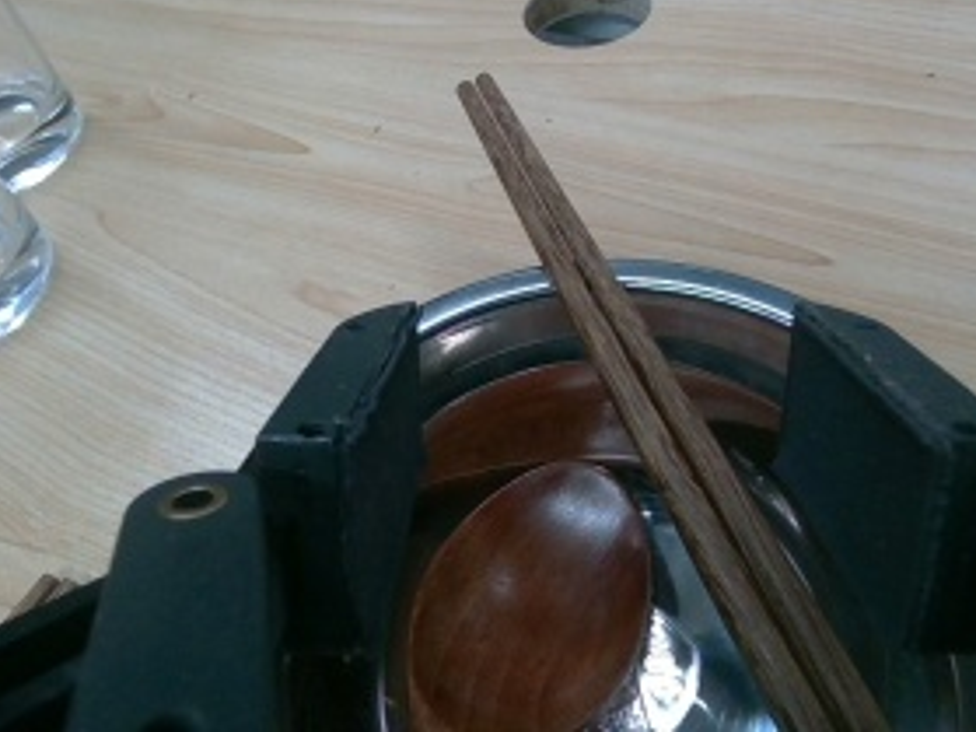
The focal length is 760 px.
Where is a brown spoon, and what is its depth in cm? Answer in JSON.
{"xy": [529, 618], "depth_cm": 14.0}
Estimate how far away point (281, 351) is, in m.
0.215
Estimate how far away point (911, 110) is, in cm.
23.9
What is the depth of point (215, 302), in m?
0.229
